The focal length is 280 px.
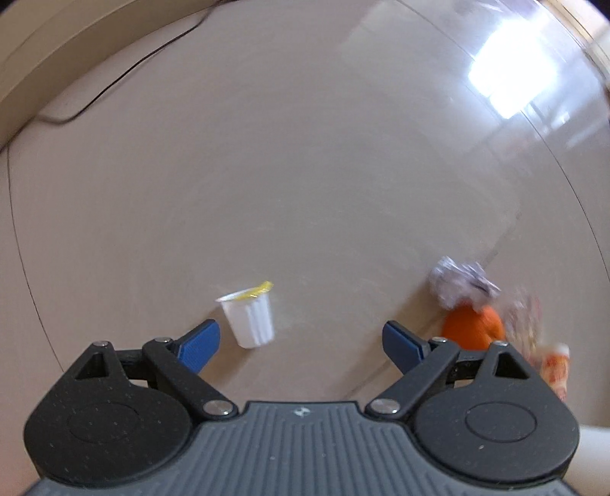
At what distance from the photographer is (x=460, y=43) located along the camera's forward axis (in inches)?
12.65

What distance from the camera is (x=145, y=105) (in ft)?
0.849

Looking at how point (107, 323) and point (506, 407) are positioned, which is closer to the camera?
point (506, 407)

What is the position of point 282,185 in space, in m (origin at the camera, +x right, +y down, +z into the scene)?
(-0.017, -0.066, 0.262)

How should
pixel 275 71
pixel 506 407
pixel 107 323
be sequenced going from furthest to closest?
pixel 275 71 > pixel 107 323 > pixel 506 407

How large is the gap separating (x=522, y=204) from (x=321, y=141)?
11.25 inches

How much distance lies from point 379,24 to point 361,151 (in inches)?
9.84

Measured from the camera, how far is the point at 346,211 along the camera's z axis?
0.264 meters

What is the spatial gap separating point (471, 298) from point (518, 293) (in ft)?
0.393

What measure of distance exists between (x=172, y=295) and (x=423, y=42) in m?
0.477

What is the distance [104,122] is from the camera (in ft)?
0.826

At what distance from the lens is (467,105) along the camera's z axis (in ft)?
0.999

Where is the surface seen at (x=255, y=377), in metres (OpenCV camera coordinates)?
(-0.039, 0.106, 0.233)

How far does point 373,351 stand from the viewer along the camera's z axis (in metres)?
0.247

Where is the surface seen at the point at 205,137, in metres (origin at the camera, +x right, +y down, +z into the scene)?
(-0.095, -0.120, 0.260)

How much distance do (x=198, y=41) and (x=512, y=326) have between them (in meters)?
0.505

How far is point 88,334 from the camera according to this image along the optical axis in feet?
0.725

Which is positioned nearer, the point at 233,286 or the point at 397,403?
the point at 397,403

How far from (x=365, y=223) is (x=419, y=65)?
0.848ft

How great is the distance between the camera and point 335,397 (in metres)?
0.236

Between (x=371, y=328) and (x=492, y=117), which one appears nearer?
(x=371, y=328)

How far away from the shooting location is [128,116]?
25.5 centimetres

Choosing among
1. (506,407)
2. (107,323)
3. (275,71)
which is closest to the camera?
(506,407)
